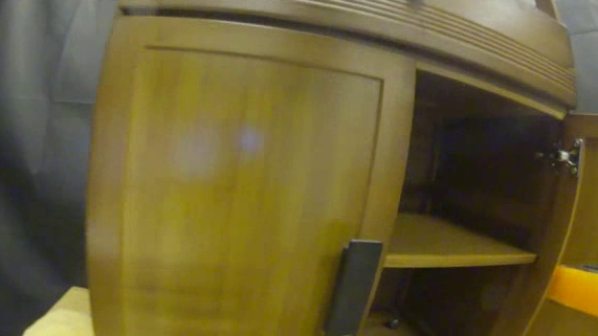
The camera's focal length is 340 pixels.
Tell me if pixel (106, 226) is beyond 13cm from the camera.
Yes
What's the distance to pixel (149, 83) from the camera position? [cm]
It's about 26.4cm away.
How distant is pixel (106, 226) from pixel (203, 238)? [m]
I get 0.094m.
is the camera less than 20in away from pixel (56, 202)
No
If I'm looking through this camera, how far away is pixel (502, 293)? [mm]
It's 444mm away.
